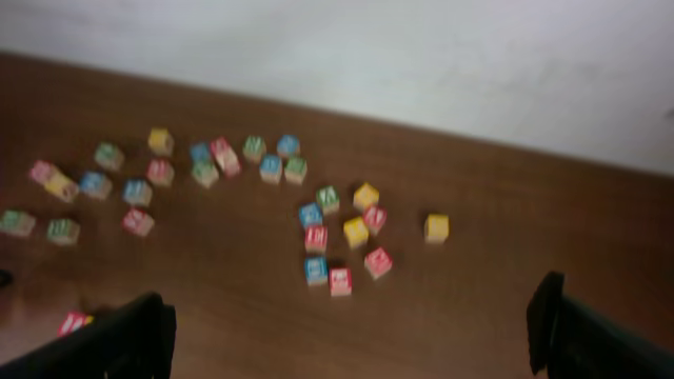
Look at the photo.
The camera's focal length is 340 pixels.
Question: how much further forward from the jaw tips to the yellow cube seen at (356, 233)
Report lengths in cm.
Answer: 38.0 centimetres

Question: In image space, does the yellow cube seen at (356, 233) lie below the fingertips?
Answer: No

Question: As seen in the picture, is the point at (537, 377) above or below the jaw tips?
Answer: Below

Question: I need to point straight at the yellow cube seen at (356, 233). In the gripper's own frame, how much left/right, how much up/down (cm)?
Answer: Right: 3.2 centimetres, then down: 21.1 centimetres

